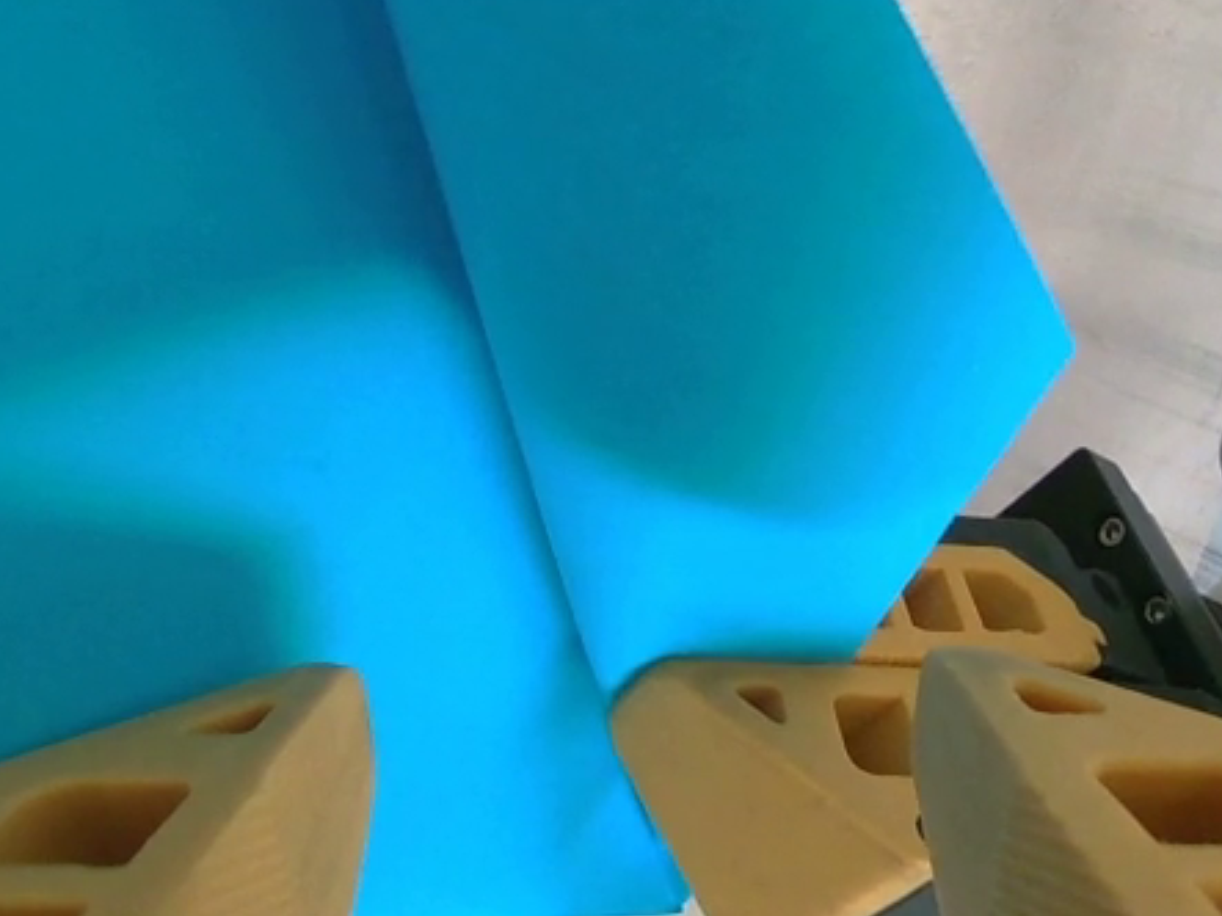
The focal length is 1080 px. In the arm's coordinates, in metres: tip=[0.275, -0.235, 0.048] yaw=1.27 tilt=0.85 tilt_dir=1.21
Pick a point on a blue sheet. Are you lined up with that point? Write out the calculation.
Blue sheet: pixel (158, 371)
Going straight down, the gripper lands at: (451, 573)
Error right in the image: about -0.021 m
Error up in the image: about 0.031 m
Image right, in the arm's axes = (cos(yaw), sin(yaw)) = (cos(1.27), sin(1.27)) = (0.296, 0.955)
Image up, in the arm's axes = (-sin(yaw), cos(yaw)) = (-0.955, 0.296)
Move = error right * image right + error up * image up = -0.021 * (0.296, 0.955) + 0.031 * (-0.955, 0.296) = (-0.036, -0.011) m
Target = tip + move = (0.275, -0.235) + (-0.036, -0.011) = (0.239, -0.246) m
Length of the move = sqrt((-0.036)^2 + (-0.011)^2) = 0.038 m
Lined up (within 0.02 m)? 0.038 >= 0.02, so no
